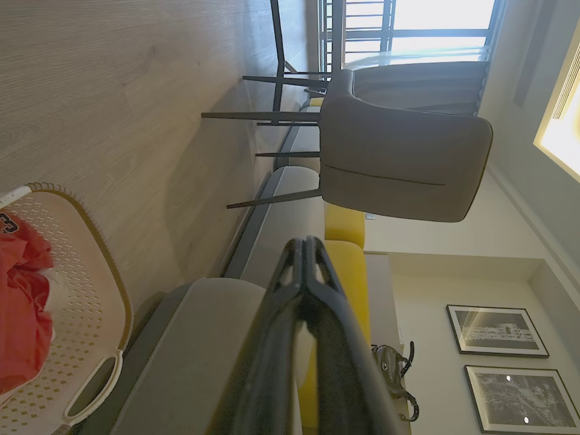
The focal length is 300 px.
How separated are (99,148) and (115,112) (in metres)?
0.095

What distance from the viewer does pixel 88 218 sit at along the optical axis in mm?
428

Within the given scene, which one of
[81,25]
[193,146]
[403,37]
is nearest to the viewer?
[81,25]

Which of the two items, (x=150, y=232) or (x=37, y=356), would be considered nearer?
(x=37, y=356)

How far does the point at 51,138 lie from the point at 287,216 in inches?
40.50

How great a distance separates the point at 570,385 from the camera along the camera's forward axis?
202.8cm

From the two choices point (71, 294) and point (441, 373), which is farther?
point (441, 373)

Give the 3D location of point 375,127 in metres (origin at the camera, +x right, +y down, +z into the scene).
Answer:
(0.283, -0.299, 0.949)

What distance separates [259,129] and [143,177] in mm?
1002

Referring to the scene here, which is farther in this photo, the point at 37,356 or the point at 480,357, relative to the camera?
the point at 480,357

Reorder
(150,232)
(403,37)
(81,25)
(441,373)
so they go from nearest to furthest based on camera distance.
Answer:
(81,25) → (150,232) → (441,373) → (403,37)

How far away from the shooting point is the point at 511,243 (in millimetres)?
2737

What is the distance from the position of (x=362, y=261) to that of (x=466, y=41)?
10.418 feet

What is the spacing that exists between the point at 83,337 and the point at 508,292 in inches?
131.53

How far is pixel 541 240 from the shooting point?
2708mm

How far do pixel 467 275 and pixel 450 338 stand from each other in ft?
2.383

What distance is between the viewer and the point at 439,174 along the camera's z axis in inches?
36.33

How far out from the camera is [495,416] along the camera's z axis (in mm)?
1972

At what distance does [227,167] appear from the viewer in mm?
1267

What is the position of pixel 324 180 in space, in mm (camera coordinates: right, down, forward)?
(135, -147, 1135)

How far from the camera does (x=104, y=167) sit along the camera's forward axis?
2.106 ft

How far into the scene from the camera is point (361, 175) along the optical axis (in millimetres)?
1041

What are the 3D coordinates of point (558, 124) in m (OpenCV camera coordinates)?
(2.479, -0.857, 2.451)
